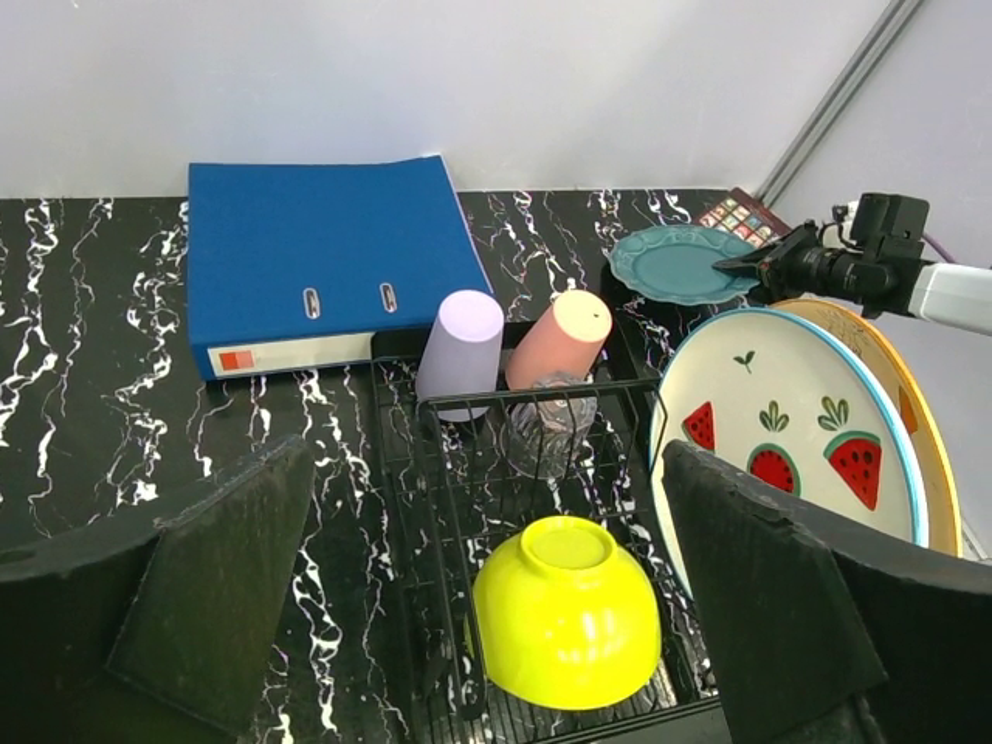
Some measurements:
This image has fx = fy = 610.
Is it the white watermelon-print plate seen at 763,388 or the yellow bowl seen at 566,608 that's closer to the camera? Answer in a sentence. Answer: That's the yellow bowl.
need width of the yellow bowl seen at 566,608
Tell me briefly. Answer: 3.7 inches
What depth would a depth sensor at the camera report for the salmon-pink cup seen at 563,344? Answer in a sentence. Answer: It's about 22.8 inches away.
